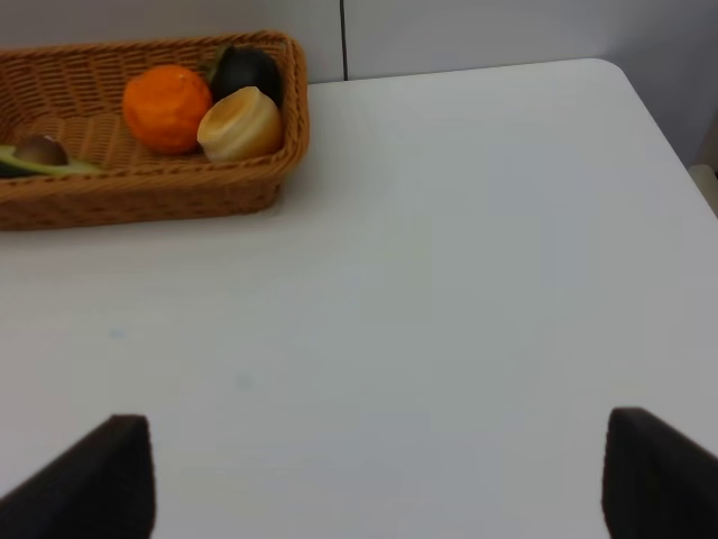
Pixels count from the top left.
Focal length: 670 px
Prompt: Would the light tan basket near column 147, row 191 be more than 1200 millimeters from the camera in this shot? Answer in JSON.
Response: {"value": false}

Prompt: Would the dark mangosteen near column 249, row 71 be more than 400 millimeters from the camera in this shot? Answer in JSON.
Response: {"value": true}

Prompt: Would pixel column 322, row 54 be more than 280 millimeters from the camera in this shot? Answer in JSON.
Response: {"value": true}

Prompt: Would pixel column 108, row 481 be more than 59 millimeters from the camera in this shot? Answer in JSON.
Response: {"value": true}

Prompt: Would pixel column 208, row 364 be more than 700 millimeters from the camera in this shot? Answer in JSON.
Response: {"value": false}

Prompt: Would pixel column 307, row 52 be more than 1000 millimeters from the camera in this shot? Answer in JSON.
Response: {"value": false}

